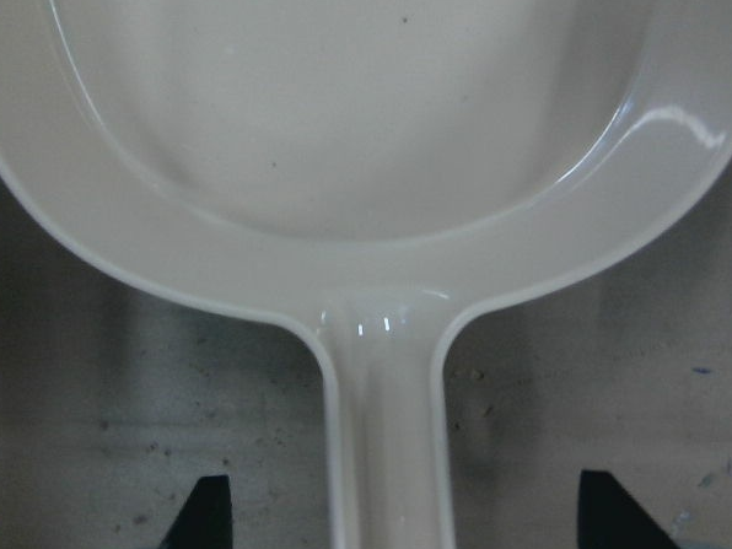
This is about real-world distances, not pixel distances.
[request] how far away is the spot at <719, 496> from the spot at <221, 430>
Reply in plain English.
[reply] The spot at <221, 430> and the spot at <719, 496> sit about 19.0 cm from each other.
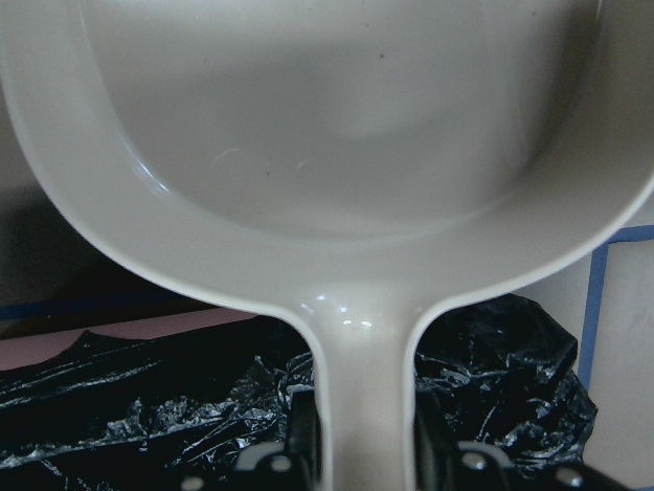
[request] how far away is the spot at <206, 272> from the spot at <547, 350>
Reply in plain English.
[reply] The spot at <547, 350> and the spot at <206, 272> sit about 14.7 cm from each other.
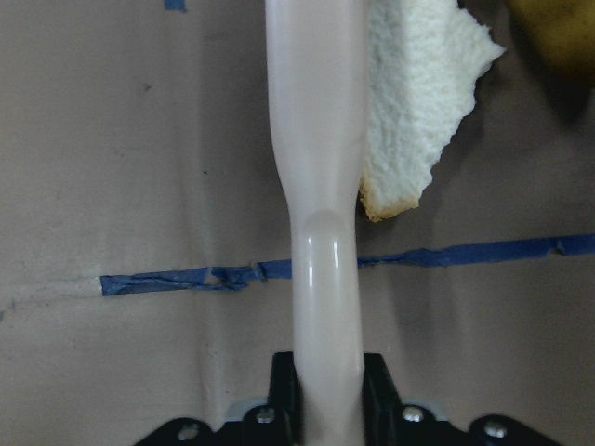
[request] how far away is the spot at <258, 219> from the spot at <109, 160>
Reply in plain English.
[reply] The spot at <109, 160> and the spot at <258, 219> sit about 8.1 cm from each other.
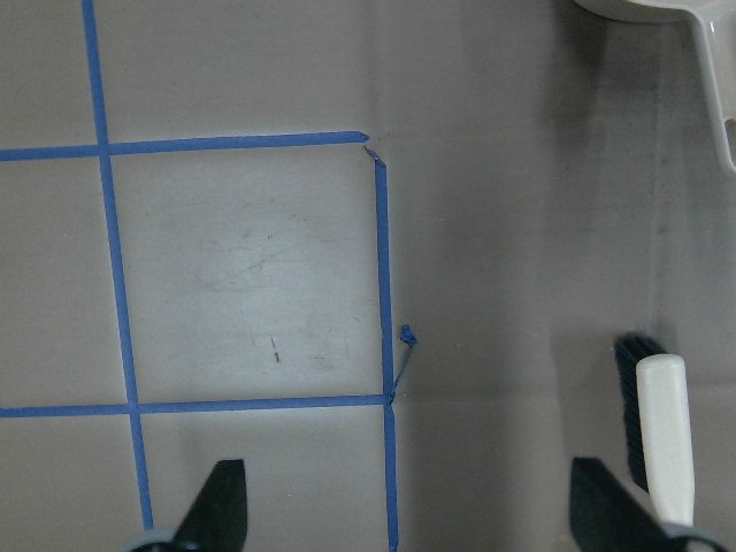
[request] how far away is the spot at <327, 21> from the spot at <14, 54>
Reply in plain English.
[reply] The spot at <14, 54> and the spot at <327, 21> sit about 26.0 cm from each other.
